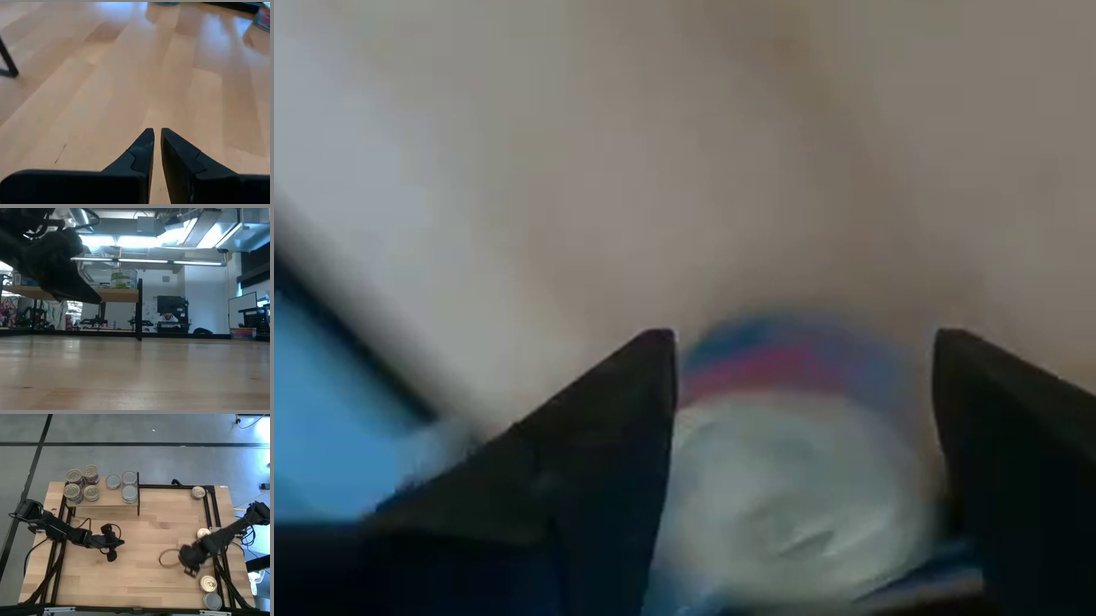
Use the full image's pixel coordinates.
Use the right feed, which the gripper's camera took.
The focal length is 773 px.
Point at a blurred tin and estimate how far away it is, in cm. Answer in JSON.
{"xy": [785, 463], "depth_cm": 21.3}
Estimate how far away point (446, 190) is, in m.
0.23
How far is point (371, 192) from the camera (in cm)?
23.7
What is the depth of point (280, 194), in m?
0.24
